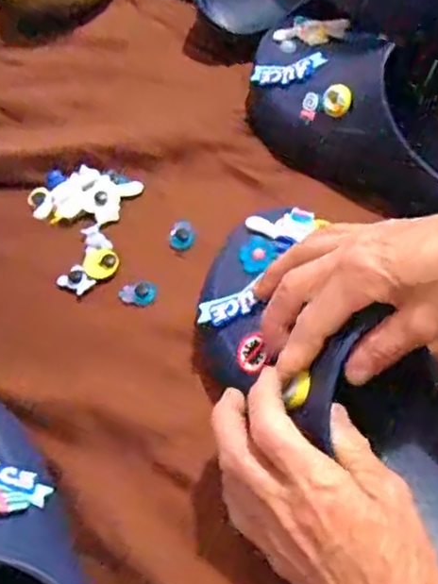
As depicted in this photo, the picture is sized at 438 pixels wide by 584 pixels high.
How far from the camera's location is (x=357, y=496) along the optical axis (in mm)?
302

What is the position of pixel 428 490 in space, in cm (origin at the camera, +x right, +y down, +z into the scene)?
(11.9, 11.3, 35.5)

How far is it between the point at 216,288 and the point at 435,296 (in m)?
0.160

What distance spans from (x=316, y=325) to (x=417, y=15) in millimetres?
262

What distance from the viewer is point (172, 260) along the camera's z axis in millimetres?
495

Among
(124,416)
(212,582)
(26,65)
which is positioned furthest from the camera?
(26,65)

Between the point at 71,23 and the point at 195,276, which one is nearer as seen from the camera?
the point at 195,276

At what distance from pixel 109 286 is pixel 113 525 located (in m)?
0.170

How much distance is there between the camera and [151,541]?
0.395m

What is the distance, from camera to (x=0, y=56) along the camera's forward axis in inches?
25.49

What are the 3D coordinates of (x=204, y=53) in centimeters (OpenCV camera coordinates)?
(-1.2, -22.4, 60.2)

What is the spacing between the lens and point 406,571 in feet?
0.947

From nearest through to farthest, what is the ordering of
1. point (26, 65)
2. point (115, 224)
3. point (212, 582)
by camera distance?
1. point (212, 582)
2. point (115, 224)
3. point (26, 65)

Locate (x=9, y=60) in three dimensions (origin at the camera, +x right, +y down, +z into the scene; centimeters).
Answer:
(-19.7, -22.3, 64.6)

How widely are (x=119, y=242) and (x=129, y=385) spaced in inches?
4.49

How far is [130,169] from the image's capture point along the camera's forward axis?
0.543m

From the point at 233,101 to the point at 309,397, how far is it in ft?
1.033

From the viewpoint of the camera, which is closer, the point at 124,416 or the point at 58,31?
the point at 124,416

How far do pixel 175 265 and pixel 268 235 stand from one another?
98mm

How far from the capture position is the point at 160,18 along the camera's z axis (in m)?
0.647

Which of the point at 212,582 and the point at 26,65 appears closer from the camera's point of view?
the point at 212,582

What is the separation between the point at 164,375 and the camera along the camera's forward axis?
450mm

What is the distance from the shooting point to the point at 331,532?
0.293 meters
